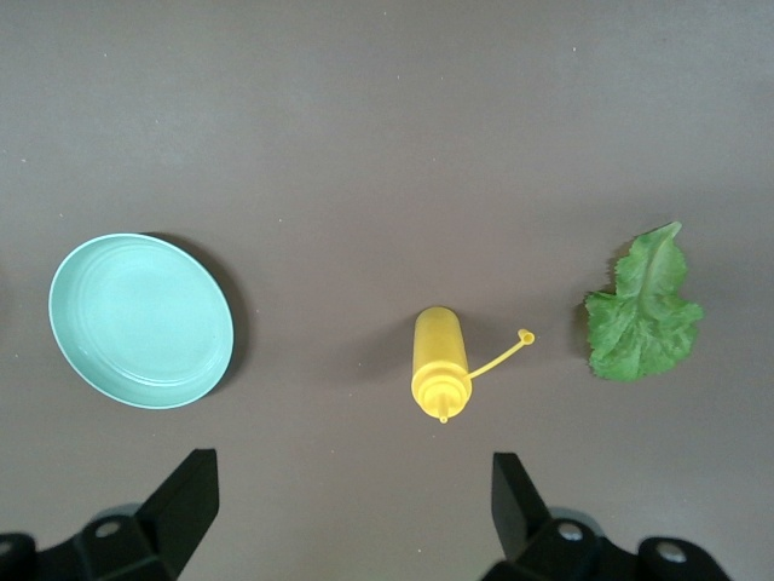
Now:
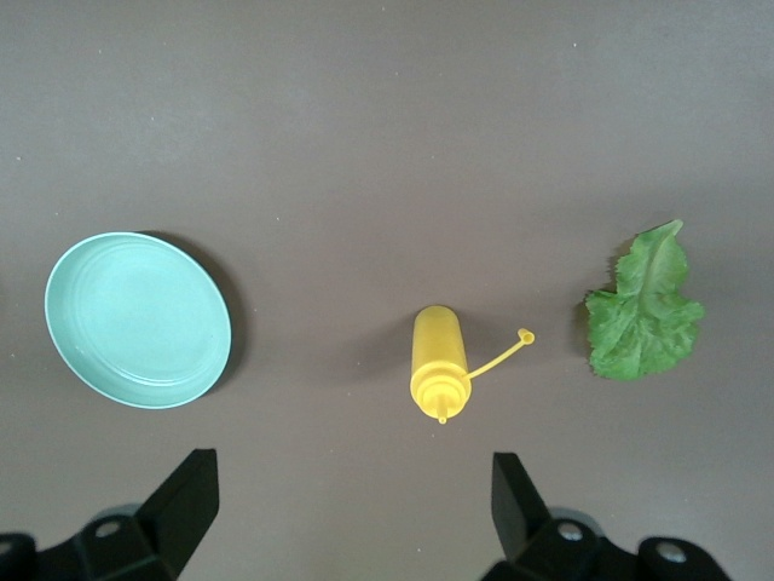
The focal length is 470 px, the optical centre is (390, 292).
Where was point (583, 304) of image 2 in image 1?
[583, 305]
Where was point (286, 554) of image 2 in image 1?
[287, 555]
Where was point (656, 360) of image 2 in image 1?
[655, 361]
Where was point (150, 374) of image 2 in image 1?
[153, 375]
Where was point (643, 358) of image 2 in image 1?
[643, 359]
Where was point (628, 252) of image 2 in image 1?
[627, 254]
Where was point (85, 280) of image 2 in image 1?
[88, 281]
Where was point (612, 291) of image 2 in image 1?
[611, 292]
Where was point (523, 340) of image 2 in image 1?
[523, 341]
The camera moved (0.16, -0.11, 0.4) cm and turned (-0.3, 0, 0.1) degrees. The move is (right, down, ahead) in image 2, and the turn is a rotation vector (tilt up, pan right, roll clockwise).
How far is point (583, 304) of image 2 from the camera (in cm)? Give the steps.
In image 1: (583, 305)
Lens distortion: small
With the camera's turn undone = (583, 305) rotated by (0.3, 0, -0.1) degrees = (583, 302)
Parallax in y = 302 − 304 = -2 px, too small to triangulate
Estimated depth ≈ 48.2 cm
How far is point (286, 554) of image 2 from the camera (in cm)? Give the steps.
In image 1: (287, 555)
Lens distortion: small
With the camera's turn undone = (287, 555) rotated by (0.3, 0, -0.1) degrees = (288, 552)
Parallax in x = 288 − 286 = 2 px, too small to triangulate
Estimated depth ≈ 60.6 cm
